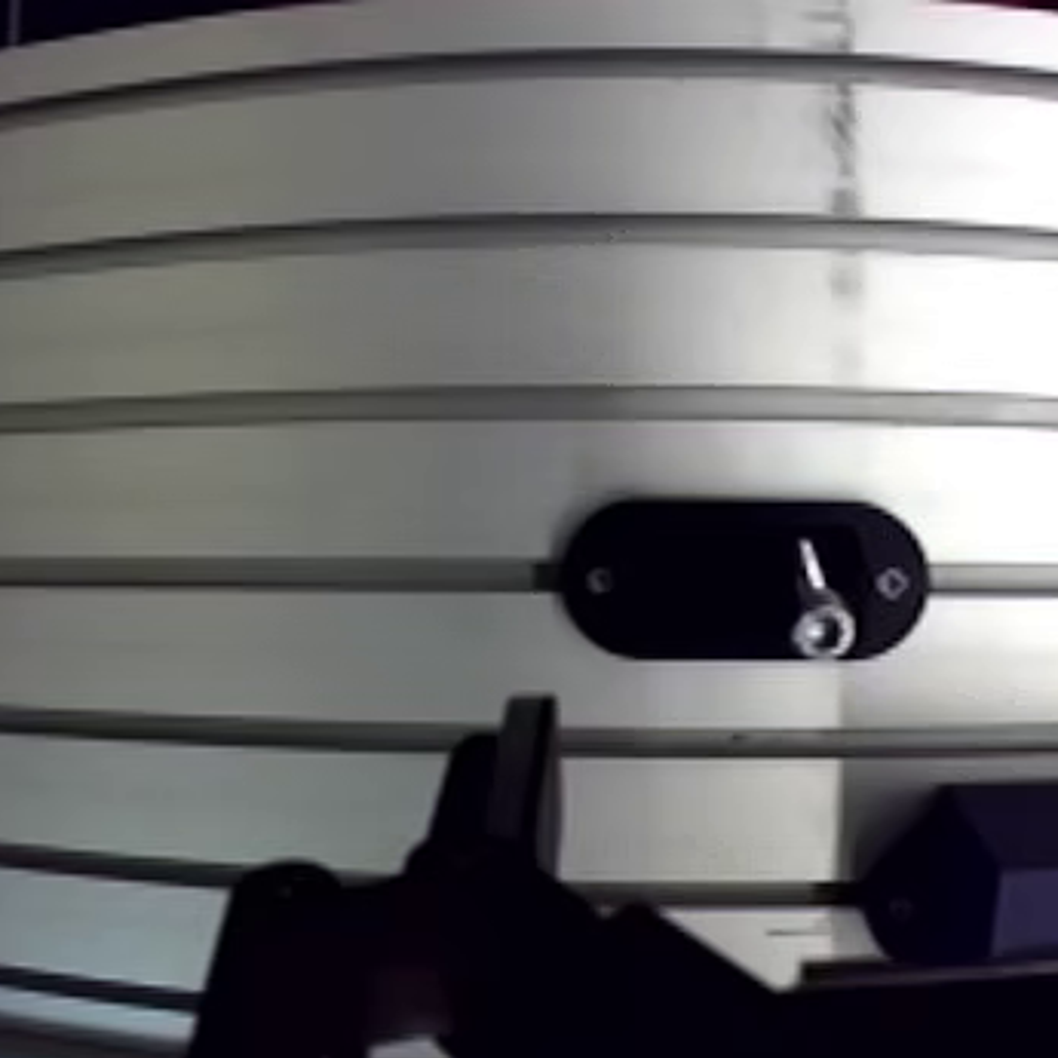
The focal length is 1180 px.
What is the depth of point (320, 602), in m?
0.344
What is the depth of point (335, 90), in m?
0.319
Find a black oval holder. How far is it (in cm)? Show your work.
Position in the image: (682, 578)
Edge pixels: (547, 581), (930, 581)
Span in the image = 930 - 547 = 383 px
Physical span ≈ 10.9 cm
Depth = focal length × physical span / span in the image = 1180 × 10.9 / 383 = 33.6 cm
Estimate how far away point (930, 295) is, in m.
0.326
